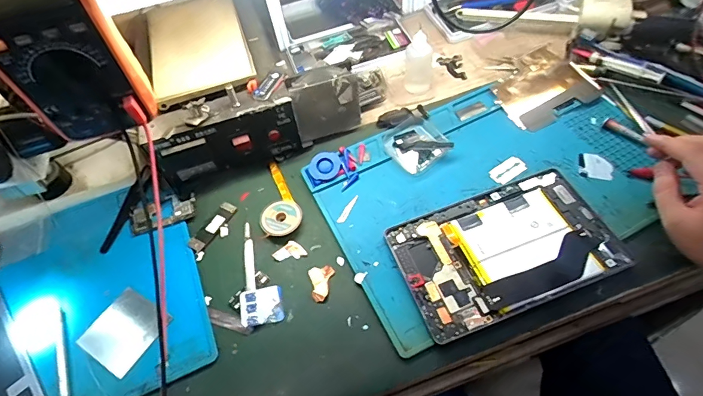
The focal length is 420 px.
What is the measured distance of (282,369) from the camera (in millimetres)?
375

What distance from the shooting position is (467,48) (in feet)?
1.966

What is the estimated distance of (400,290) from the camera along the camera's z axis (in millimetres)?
401

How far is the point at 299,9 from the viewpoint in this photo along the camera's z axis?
0.695m

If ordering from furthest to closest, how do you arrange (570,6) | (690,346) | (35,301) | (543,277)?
1. (690,346)
2. (570,6)
3. (35,301)
4. (543,277)

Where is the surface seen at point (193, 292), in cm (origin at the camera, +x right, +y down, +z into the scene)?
(-16.0, 9.5, 42.3)

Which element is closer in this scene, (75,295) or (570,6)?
(75,295)

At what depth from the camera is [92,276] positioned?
0.445 meters

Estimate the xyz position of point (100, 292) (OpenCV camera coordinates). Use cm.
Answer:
(-26.2, 9.8, 43.4)

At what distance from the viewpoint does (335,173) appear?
483 millimetres

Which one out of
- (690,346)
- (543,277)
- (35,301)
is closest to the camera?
(543,277)

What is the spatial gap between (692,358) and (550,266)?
3.272 ft

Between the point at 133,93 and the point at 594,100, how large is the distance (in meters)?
0.499

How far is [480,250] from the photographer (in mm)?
412

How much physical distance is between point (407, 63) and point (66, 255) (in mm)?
461

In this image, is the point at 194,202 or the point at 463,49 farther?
the point at 463,49

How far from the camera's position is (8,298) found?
0.431 meters

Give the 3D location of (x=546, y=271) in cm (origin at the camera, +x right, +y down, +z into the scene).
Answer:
(18.2, 6.9, 39.0)

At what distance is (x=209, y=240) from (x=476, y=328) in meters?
0.289

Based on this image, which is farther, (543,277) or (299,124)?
(299,124)

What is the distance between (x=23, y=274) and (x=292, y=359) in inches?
12.26

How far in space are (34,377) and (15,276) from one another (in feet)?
0.401

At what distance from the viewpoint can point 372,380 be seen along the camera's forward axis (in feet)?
1.205
